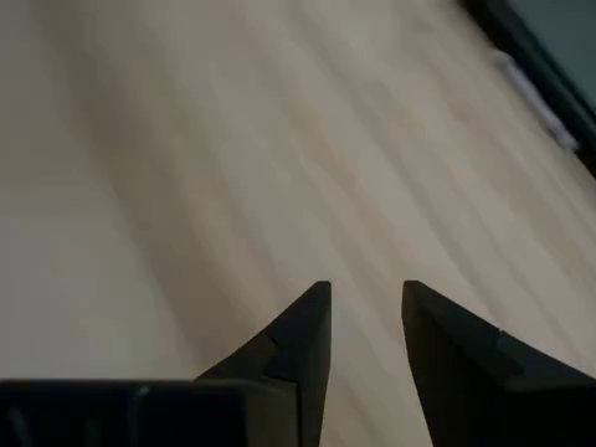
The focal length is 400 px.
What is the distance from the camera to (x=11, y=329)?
174 mm

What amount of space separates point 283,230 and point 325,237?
0.023 m

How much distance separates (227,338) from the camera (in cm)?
18.7

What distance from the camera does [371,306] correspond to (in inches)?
8.02

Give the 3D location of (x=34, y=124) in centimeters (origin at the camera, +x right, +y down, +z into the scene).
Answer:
(-12.8, -4.8, 20.7)

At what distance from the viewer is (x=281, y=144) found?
0.228 metres

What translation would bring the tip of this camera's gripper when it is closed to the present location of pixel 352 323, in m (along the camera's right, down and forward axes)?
(0.007, 0.030, 0.091)

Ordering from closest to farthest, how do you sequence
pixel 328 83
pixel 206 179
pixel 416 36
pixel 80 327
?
1. pixel 80 327
2. pixel 206 179
3. pixel 328 83
4. pixel 416 36

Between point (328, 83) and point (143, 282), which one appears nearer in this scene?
point (143, 282)

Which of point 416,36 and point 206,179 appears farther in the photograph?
point 416,36

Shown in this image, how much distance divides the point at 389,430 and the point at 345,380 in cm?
3.0

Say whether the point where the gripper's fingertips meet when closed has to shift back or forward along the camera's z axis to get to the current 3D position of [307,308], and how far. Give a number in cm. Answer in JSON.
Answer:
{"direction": "back", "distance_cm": 2.3}

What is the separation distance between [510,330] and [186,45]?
0.804ft

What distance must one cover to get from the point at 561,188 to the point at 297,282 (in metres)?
0.191

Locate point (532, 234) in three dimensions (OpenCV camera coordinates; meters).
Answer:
(0.145, 0.007, 0.237)

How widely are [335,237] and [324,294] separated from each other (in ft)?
0.391

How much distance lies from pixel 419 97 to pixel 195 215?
16.1 centimetres

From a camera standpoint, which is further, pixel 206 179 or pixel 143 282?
pixel 206 179

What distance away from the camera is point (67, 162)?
204mm

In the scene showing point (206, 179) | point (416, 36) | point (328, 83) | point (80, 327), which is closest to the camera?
point (80, 327)

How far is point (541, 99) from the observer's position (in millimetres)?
270

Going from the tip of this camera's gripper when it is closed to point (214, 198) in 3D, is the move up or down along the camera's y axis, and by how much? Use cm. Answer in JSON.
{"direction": "up", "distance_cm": 3.2}

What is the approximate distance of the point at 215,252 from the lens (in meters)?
0.200

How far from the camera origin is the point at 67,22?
23.2cm

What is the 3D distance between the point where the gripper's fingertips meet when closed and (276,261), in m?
0.101

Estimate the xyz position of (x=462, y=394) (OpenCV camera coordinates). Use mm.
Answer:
(28, 29, 66)

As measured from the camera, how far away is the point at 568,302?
22.4cm
